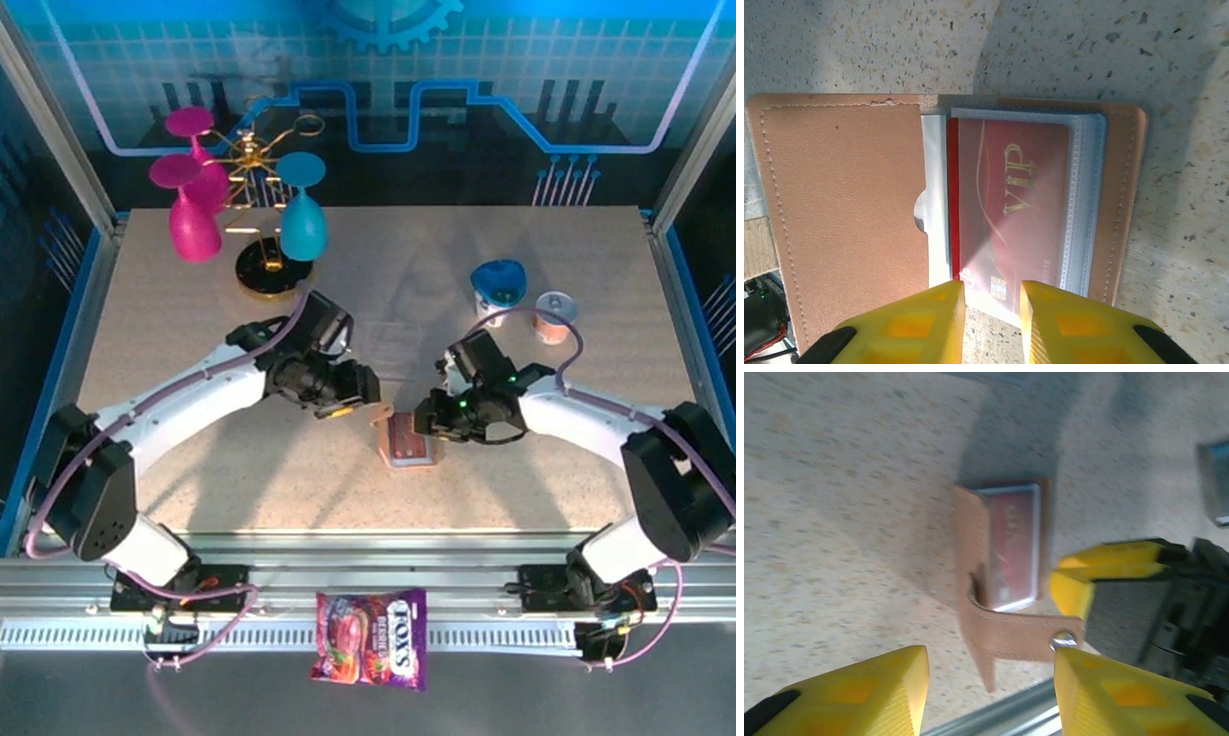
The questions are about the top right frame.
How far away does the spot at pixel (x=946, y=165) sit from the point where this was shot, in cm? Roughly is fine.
14 centimetres
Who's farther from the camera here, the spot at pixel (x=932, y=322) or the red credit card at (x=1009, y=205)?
the red credit card at (x=1009, y=205)
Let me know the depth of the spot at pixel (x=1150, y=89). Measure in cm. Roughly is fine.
10 centimetres
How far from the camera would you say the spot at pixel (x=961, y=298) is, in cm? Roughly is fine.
8 centimetres
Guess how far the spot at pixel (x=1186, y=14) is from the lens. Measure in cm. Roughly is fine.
9 centimetres
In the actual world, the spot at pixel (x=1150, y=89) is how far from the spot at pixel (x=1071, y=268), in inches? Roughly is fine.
3 inches
